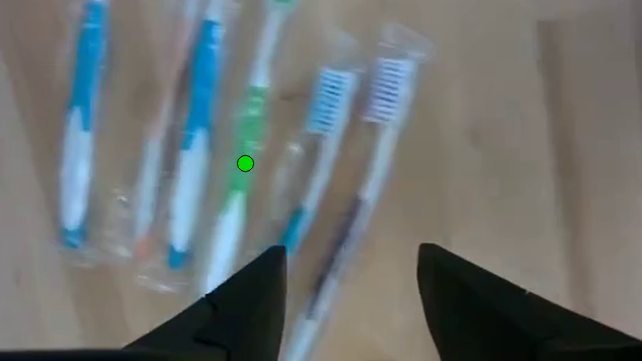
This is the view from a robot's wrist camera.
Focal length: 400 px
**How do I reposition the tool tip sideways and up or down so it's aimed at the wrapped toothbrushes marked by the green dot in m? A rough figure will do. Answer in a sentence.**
The planar move that aligns the end effector with the wrapped toothbrushes marked by the green dot is 0.05 meters to the left and 0.00 meters up.

